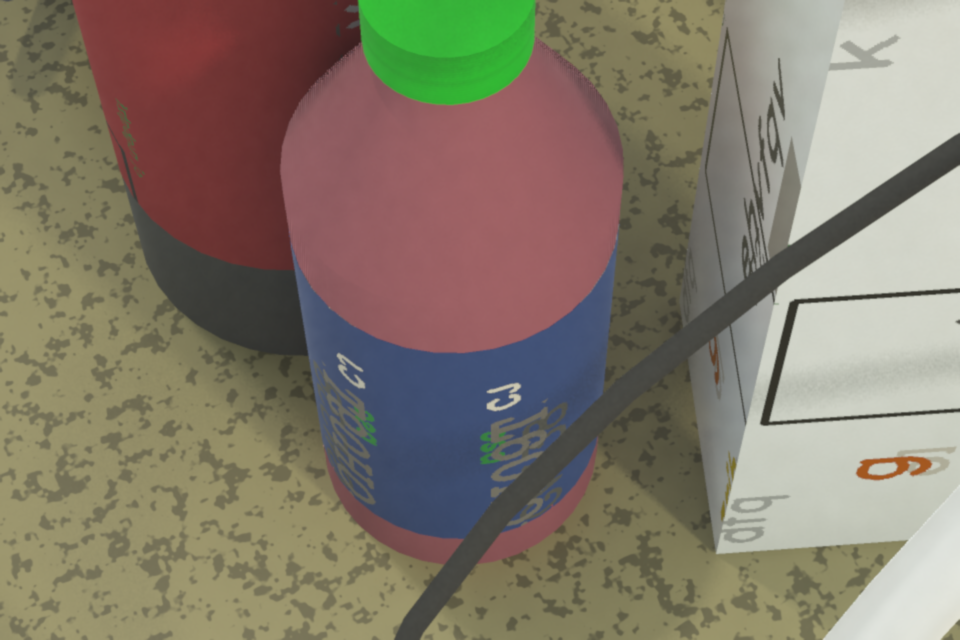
does the camera sit more than 20cm from the spot at pixel (716, 293)
Write 1 for yes and 0 for no. Answer: 1
does the camera sit more than 30cm from the bottle at (452, 267)
Write 1 for yes and 0 for no. Answer: 1
does the camera sit more than 60cm from the spot at pixel (430, 201)
Write 1 for yes and 0 for no. Answer: 0
does the camera sit more than 20cm from the spot at pixel (282, 18)
Write 1 for yes and 0 for no. Answer: 1
does the camera sit more than 100cm from the spot at pixel (706, 370)
Write 1 for yes and 0 for no. Answer: 0
does the camera sit more than 100cm from the spot at pixel (281, 385)
Write 1 for yes and 0 for no. Answer: 0
Relative to the spot at pixel (312, 235), how far back does the spot at pixel (137, 226) sit? Answer: 11.9cm.
